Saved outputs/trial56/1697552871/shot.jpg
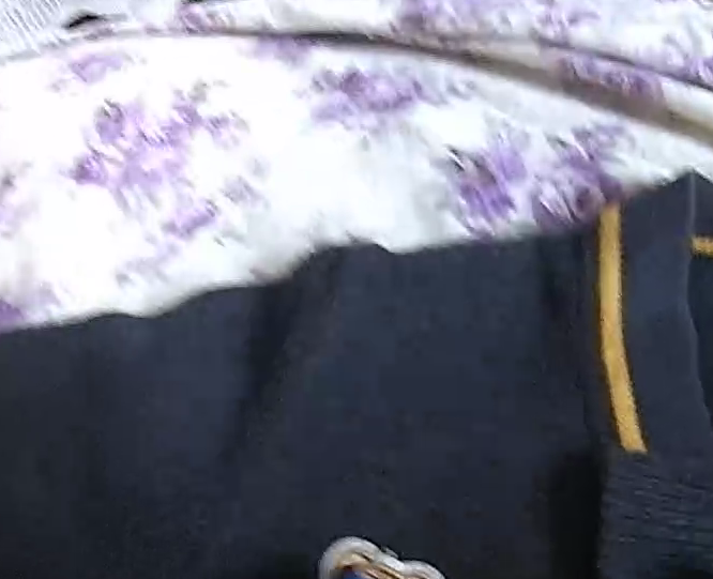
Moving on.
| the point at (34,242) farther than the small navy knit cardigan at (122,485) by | 7 centimetres |
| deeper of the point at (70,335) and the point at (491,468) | The point at (70,335) |
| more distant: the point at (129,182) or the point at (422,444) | The point at (129,182) |
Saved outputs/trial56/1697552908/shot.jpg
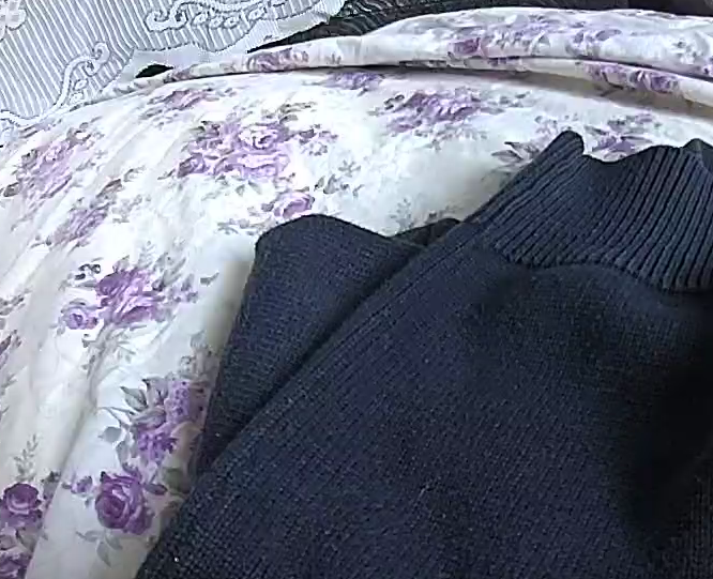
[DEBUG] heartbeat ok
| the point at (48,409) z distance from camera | 20 centimetres |
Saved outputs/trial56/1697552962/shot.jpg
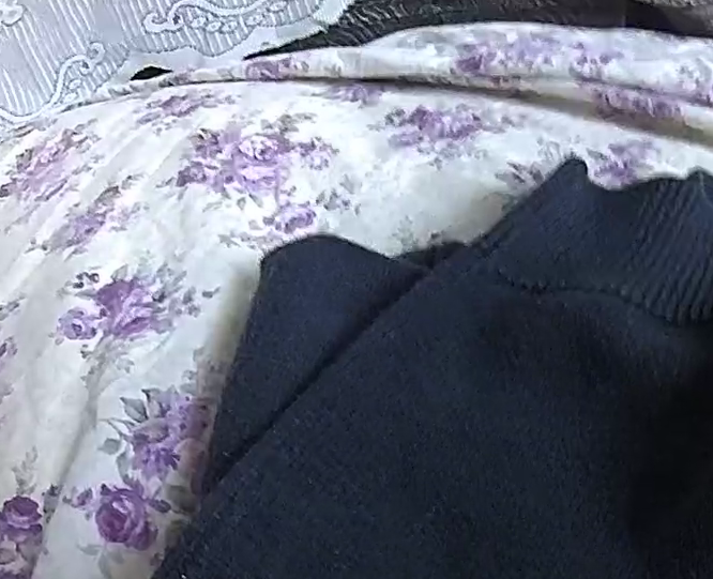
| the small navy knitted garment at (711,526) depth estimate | 11 centimetres |
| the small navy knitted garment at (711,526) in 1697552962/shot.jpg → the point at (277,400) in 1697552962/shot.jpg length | 10 centimetres |
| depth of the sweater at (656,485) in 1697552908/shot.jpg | 11 centimetres |
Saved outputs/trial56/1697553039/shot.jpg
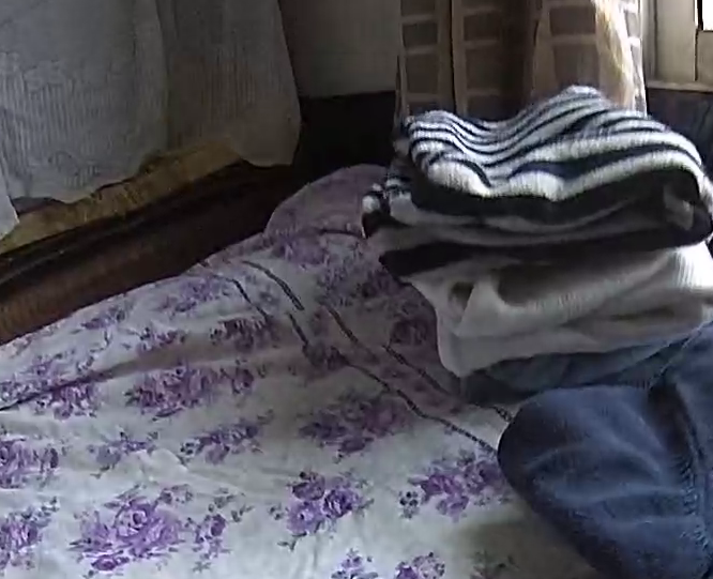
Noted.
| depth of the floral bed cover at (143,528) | 34 centimetres |
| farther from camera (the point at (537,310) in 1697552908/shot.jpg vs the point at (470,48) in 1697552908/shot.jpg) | The point at (470,48) in 1697552908/shot.jpg |
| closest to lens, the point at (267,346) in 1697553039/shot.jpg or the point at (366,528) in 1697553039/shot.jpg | The point at (366,528) in 1697553039/shot.jpg |
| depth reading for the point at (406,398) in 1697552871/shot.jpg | 14 centimetres |
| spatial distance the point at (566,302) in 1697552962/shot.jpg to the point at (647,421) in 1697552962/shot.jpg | 4 centimetres |
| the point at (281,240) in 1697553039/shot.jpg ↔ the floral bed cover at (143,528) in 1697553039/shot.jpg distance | 36 centimetres |
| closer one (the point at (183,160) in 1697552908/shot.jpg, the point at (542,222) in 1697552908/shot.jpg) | The point at (542,222) in 1697552908/shot.jpg |
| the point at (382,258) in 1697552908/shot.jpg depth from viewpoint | 19 centimetres |
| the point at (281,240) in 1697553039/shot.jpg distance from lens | 66 centimetres |
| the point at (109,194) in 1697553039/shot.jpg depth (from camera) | 80 centimetres |
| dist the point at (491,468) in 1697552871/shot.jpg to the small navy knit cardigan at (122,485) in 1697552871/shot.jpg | 8 centimetres |
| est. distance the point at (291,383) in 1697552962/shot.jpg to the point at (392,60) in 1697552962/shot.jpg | 22 centimetres |
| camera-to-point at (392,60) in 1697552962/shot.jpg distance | 33 centimetres |
